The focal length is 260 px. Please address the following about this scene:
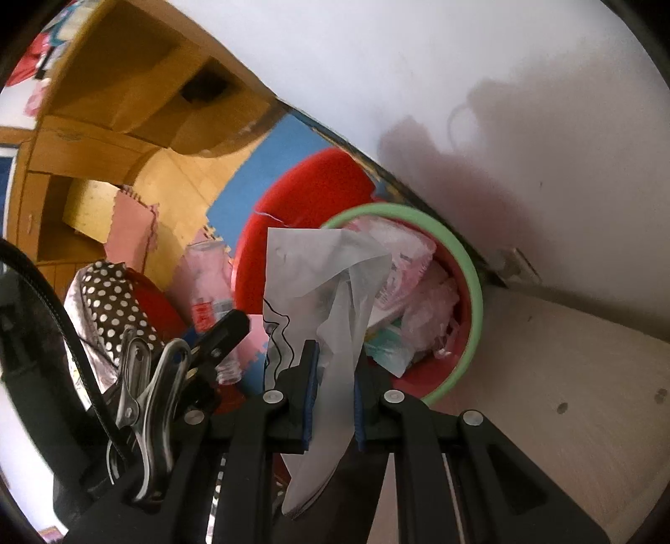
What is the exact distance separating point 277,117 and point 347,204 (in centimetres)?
70.8

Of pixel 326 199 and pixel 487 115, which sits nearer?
pixel 487 115

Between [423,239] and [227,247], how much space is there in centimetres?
88.0

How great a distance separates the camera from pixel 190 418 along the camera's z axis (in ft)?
0.215

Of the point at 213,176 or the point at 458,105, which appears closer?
the point at 458,105

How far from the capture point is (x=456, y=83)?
0.157 m

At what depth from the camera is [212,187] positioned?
99.8 centimetres

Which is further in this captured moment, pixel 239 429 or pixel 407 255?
pixel 407 255

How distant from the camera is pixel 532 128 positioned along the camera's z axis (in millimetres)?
130

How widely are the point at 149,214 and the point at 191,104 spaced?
679 millimetres

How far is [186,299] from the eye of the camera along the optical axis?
108.9 centimetres

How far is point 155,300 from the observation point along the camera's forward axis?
0.925 m

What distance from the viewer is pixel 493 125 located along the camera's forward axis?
172mm

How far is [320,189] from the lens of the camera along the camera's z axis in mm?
388

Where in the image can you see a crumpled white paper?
(318, 272)

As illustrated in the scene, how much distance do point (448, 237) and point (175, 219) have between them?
127.0 cm

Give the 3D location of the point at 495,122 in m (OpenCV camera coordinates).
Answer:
(0.143, -0.143, 0.165)

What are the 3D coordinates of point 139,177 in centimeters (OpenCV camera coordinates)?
(-127.8, -69.3, 123.5)
